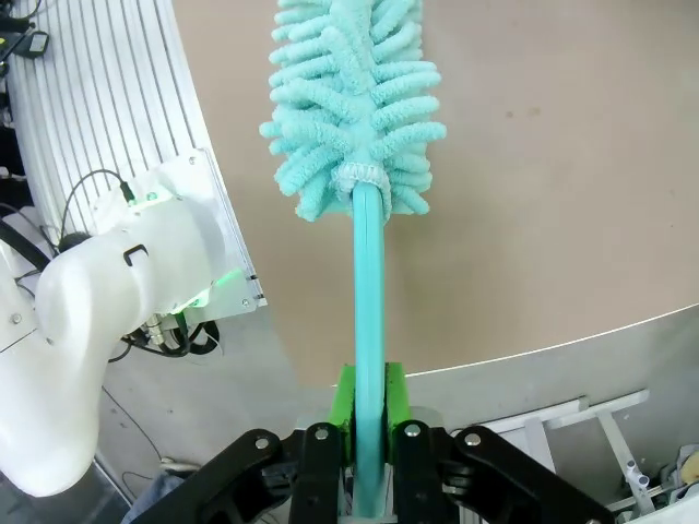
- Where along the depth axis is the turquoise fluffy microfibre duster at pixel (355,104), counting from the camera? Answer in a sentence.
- The camera is separated from the turquoise fluffy microfibre duster at pixel (355,104) by 12.6 centimetres.
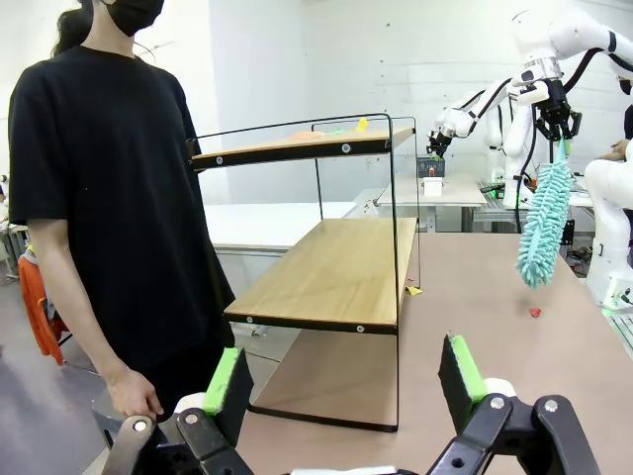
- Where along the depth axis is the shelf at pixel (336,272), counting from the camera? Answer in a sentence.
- The camera is separated from the shelf at pixel (336,272) by 47.8 centimetres.
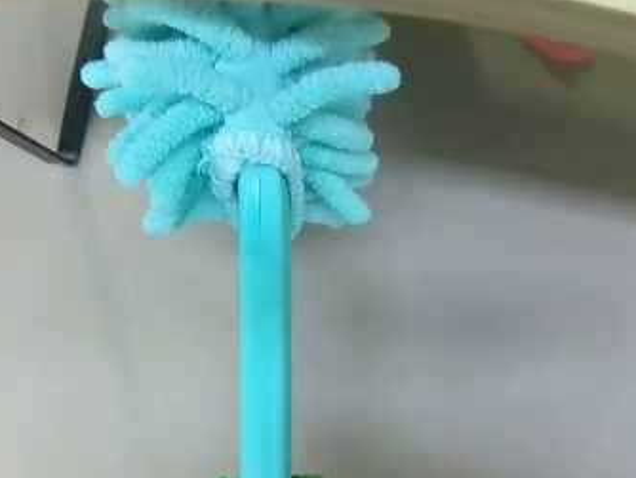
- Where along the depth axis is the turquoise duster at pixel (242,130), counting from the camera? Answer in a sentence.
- The camera is separated from the turquoise duster at pixel (242,130) by 12.7 centimetres.
